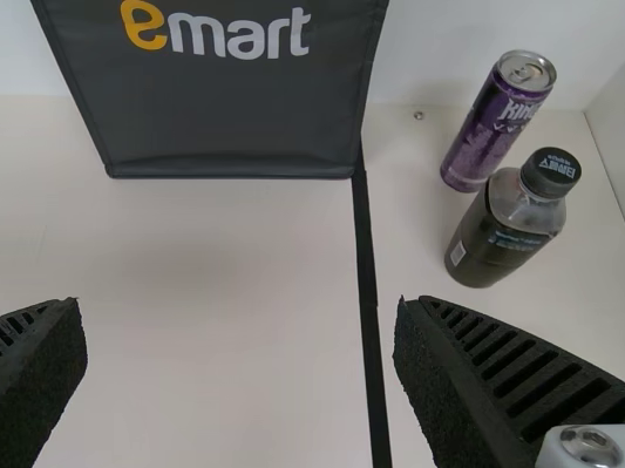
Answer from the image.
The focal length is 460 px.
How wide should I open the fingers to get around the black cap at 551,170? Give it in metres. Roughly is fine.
The estimated width of the black cap at 551,170 is 0.04 metres.
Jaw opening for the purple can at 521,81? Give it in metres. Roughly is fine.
The width of the purple can at 521,81 is 0.05 metres.
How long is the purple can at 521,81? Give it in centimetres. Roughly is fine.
The estimated length of the purple can at 521,81 is 16 centimetres.
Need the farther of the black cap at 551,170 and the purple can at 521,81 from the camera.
Of the black cap at 551,170 and the purple can at 521,81, the one with the larger depth is the purple can.
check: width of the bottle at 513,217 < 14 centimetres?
Yes
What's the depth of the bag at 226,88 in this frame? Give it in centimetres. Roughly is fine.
The bag at 226,88 appears at a camera distance of 42 centimetres.
